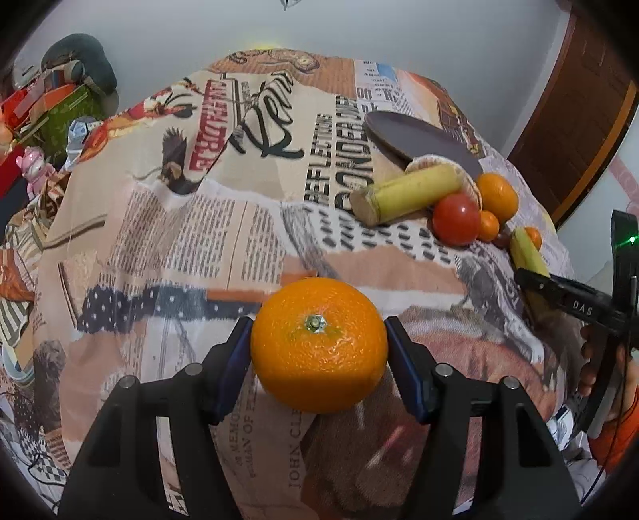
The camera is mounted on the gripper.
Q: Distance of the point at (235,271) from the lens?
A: Roughly 6.2 inches.
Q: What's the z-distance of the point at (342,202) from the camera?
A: It's about 8.6 inches away.
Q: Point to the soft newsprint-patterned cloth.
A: (208,224)
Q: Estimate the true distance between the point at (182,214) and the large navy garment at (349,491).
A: I don't see the large navy garment anywhere in the frame.
